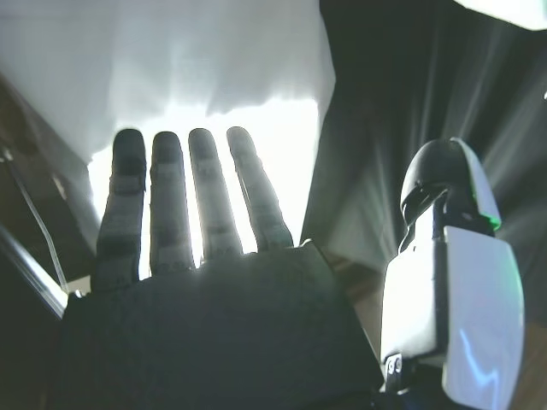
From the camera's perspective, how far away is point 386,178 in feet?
2.956

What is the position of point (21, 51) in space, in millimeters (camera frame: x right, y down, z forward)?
(-316, -201, 317)

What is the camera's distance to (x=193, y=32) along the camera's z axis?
1.434 ft

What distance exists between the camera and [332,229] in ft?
3.325

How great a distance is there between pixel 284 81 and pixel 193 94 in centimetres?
23.4

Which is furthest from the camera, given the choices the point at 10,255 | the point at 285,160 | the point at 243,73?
the point at 285,160

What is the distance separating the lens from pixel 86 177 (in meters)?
0.422

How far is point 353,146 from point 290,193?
0.943 feet

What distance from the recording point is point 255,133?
0.626 m

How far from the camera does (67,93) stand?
1.185 feet

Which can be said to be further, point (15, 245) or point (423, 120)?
point (423, 120)

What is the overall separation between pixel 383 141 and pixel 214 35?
0.635 metres

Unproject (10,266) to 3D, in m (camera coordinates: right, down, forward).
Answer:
(-0.365, 0.073, 0.355)

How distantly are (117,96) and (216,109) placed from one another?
0.179 metres

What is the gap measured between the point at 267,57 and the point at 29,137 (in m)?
0.442

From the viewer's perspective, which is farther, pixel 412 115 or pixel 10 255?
pixel 412 115

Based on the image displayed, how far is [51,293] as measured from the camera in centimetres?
35.2

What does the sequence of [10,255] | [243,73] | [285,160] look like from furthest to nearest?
[285,160] > [243,73] > [10,255]

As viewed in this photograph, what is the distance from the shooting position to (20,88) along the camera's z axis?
1.080ft

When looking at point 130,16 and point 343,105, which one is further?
point 343,105

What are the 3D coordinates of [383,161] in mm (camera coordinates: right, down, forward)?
(357, -173, 898)

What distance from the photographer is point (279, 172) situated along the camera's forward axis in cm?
74.0
